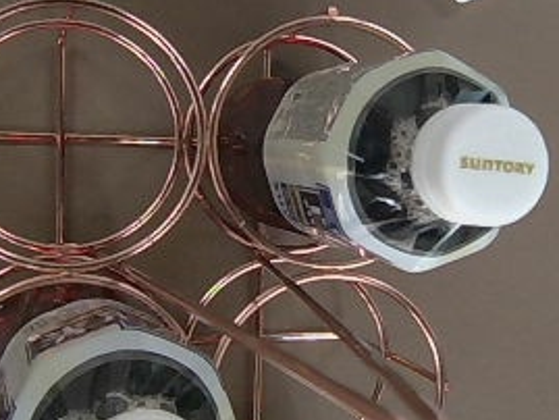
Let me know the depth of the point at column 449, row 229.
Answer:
around 267 millimeters
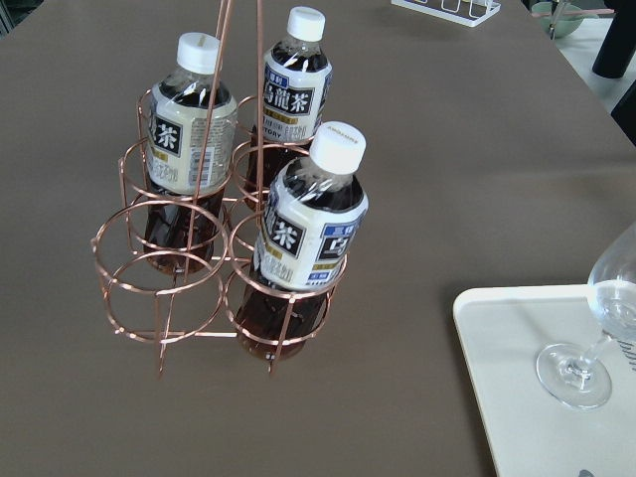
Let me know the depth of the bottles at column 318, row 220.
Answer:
around 274 millimeters
